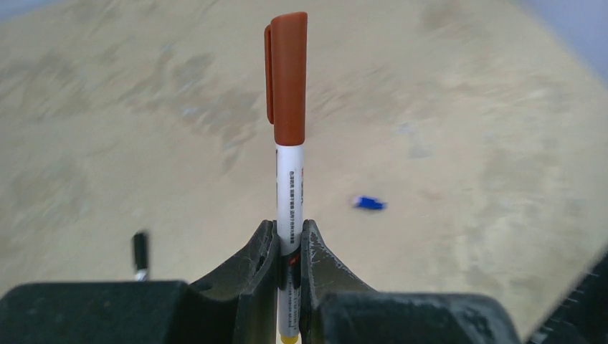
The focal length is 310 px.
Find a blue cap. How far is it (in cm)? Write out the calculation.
Location: (369, 203)
Endpoints: (353, 200), (387, 206)
Size in pixels = sqrt((387 - 353)^2 + (206 - 200)^2) = 35 px
Actual size: about 4.4 cm
Distance = focal length * actual size / size in pixels = 310 * 4.4 / 35 = 39.0 cm
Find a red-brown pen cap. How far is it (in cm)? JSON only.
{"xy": [289, 74], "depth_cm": 9.9}
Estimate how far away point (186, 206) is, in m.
0.35
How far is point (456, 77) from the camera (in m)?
0.46
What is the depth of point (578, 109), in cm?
47.3
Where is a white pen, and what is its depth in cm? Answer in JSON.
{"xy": [290, 190], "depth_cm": 11.2}
